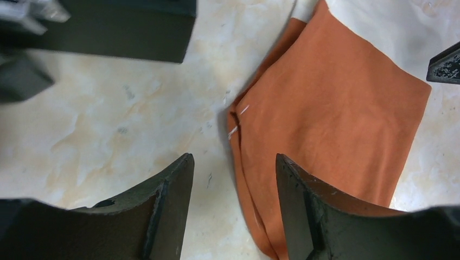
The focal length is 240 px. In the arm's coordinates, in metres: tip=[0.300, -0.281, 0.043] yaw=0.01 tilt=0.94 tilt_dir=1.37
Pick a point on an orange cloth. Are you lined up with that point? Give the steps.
Orange cloth: at (328, 109)
Where the gripper would land if lowered straight down: (223, 157)
Offset right in the picture ≈ 0.088 m
Offset up in the picture ≈ 0.039 m
Picture right, in the arm's axes = (cos(yaw), sin(yaw)) = (cos(0.01), sin(0.01)) = (1.000, 0.010)
Picture up, in the arm's axes = (-sin(yaw), cos(yaw)) = (-0.010, 1.000)
Move = offset right × picture right + offset up × picture up = 0.088 × (1.000, 0.010) + 0.039 × (-0.010, 1.000) = (0.088, 0.040) m
Goal = tip + move = (0.300, -0.281) + (0.088, 0.040) = (0.388, -0.241) m
Distance to move = √(0.088² + 0.040²) = 0.097 m
Lined up (within 0.02 m)? 0.097 ≥ 0.02, so no
